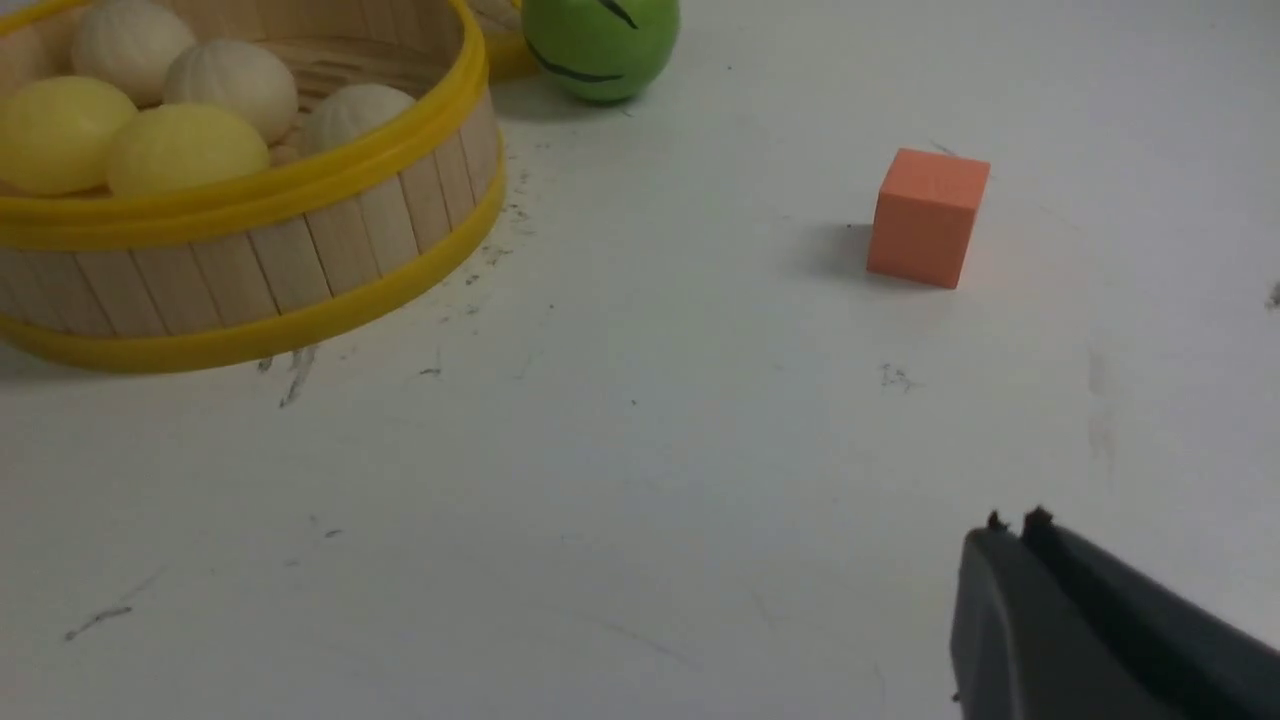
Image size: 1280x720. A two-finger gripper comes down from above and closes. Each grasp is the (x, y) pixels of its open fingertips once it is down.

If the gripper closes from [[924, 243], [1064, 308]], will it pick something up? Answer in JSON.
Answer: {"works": false, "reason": "finger_hits_object"}

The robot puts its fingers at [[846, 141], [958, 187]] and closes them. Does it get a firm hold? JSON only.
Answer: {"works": false, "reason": "misses"}

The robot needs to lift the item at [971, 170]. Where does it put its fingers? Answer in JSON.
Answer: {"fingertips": [[850, 224], [1000, 252]]}

